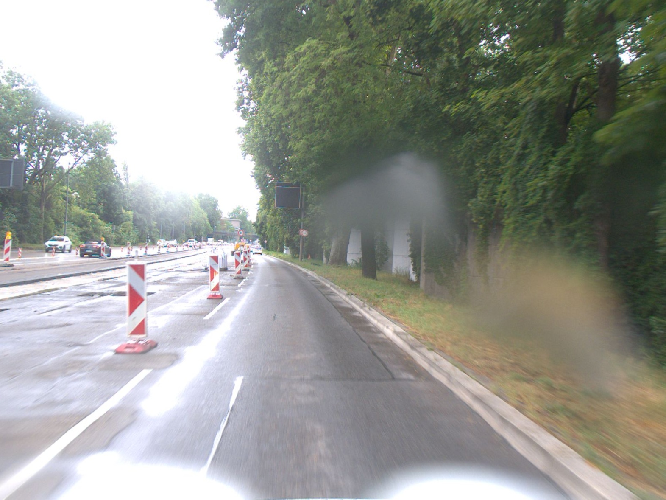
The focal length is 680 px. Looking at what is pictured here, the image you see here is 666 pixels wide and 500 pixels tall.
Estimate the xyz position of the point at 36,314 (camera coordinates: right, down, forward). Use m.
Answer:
(-6.43, 1.34, 14.67)

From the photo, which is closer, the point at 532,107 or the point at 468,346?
the point at 468,346

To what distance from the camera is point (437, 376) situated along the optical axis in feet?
27.3

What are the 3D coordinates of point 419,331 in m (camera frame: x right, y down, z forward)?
(1.45, 1.31, 11.64)

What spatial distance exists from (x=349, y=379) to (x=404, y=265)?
109 ft

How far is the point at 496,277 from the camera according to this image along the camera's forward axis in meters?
20.4

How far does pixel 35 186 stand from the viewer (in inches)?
2737

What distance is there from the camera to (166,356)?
31.2ft

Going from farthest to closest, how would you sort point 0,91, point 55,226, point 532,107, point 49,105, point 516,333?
1. point 55,226
2. point 49,105
3. point 0,91
4. point 532,107
5. point 516,333

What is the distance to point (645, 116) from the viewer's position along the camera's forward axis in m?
7.09

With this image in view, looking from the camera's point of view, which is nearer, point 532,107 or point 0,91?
point 532,107

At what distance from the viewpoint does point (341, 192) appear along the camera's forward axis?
30.6 metres

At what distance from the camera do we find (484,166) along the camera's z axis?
17603mm

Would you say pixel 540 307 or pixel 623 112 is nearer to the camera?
pixel 623 112

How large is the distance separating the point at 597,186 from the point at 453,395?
811 cm

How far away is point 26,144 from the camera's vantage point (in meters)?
74.1

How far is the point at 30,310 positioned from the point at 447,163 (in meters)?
11.4

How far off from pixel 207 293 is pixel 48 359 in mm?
12893

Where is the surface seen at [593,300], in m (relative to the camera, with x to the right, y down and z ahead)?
(5.05, 0.94, 13.47)

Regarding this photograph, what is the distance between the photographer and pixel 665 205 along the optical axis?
7593 mm

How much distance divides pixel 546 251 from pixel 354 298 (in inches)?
225

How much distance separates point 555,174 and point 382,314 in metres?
4.46

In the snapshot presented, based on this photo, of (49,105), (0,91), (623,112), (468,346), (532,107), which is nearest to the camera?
(623,112)
